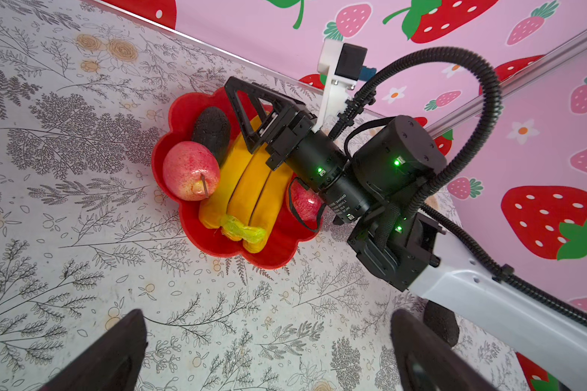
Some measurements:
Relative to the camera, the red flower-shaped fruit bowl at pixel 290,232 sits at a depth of 0.358 m.
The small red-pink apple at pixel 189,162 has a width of 0.058 m.
